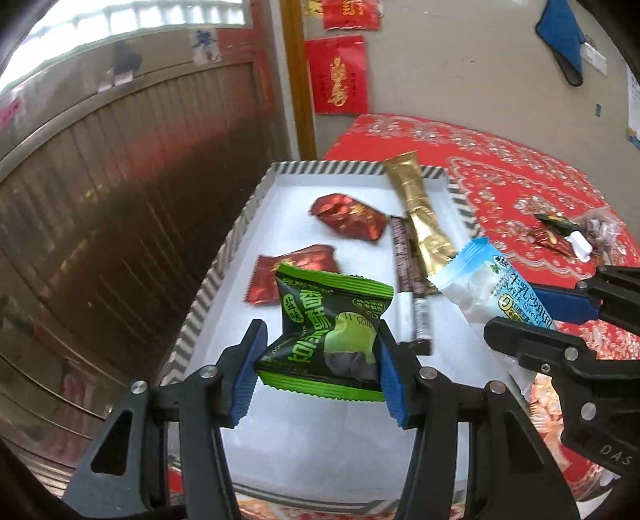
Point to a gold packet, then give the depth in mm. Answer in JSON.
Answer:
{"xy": [420, 216], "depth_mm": 202}

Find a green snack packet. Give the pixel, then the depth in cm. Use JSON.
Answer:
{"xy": [328, 332], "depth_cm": 9.4}

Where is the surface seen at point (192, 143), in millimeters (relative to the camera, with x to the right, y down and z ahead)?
(-219, -213, 355)

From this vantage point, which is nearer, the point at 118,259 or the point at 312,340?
the point at 312,340

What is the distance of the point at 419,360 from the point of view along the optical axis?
151 mm

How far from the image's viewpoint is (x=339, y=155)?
393 mm

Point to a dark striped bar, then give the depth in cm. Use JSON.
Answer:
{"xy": [404, 260], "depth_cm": 20.1}

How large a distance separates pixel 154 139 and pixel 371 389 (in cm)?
40.6

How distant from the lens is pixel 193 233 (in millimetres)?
413

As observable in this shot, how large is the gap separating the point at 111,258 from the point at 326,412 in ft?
1.082

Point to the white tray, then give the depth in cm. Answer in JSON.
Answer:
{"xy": [320, 440], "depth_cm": 12.0}

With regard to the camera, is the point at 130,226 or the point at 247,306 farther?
the point at 130,226

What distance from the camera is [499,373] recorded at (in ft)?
0.427

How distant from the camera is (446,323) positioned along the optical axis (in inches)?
6.62

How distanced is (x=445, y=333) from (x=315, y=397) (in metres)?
0.105

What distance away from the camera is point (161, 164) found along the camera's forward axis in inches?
12.12

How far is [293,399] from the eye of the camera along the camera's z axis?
0.461 ft

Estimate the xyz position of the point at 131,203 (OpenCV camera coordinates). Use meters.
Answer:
(-0.266, -0.086, 0.272)

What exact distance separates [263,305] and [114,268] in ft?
0.826

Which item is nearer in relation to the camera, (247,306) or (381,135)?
(247,306)

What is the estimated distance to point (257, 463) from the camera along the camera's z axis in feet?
0.361
